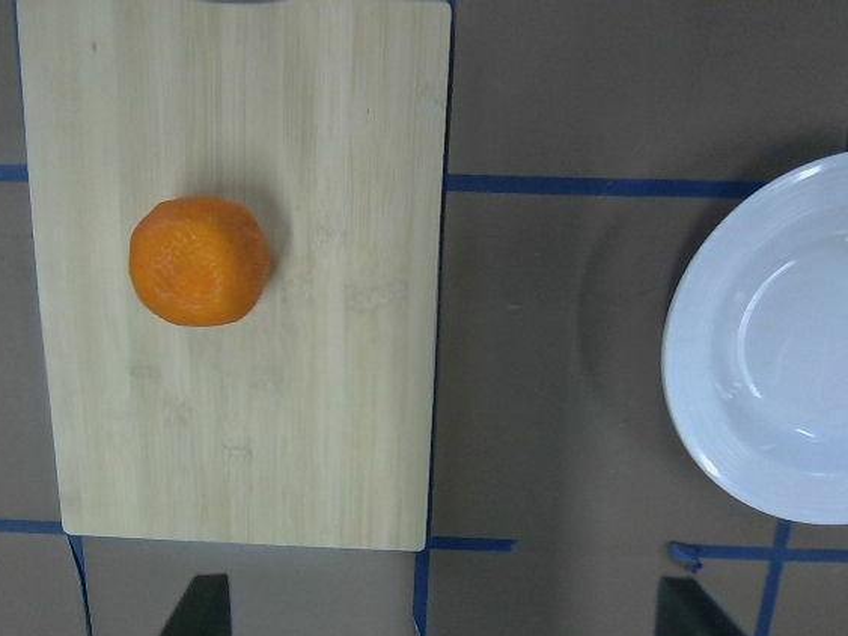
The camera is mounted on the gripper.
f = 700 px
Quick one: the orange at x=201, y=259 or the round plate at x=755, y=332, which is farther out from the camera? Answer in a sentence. Of the round plate at x=755, y=332 and the orange at x=201, y=259, the one sitting further away is the round plate.
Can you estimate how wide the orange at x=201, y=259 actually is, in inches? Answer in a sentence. The estimated width of the orange at x=201, y=259 is 2.9 inches.
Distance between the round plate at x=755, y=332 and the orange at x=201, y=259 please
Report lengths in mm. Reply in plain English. Straight-line distance, the round plate at x=755, y=332 to the orange at x=201, y=259: 330 millimetres.
